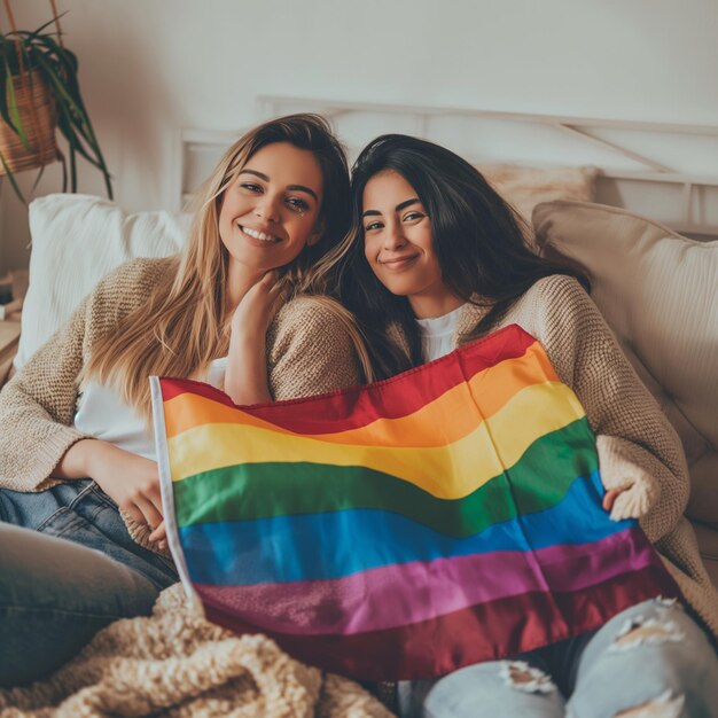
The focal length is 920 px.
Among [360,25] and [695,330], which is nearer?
[695,330]

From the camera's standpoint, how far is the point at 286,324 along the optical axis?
4.99 ft

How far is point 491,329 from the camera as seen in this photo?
1.55m

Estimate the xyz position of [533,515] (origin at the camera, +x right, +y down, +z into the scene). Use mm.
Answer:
(236, 211, 1237)

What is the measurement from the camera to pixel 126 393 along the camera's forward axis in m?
1.50

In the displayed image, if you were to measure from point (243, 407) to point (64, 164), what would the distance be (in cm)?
137

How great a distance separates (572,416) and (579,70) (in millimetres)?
1214

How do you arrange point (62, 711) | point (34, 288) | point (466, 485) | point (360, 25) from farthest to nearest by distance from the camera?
point (360, 25), point (34, 288), point (466, 485), point (62, 711)

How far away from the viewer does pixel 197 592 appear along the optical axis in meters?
1.08

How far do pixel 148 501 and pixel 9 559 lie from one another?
0.28m

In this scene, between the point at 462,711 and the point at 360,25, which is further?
the point at 360,25

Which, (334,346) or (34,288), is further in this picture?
(34,288)

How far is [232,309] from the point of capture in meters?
1.64

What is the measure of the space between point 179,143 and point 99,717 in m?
1.79

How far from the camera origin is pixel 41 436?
56.9 inches

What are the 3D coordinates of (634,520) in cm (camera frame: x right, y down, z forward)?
(36, 21, 121)

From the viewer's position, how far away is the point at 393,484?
1244 millimetres

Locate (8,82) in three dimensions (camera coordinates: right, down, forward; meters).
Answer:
(-0.79, -0.63, 2.08)

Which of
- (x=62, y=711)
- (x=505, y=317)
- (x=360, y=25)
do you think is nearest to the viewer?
(x=62, y=711)

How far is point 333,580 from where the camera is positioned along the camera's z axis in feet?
3.77

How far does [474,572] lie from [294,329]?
1.73ft

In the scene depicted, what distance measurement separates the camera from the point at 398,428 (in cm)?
135

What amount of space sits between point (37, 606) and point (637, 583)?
0.73m
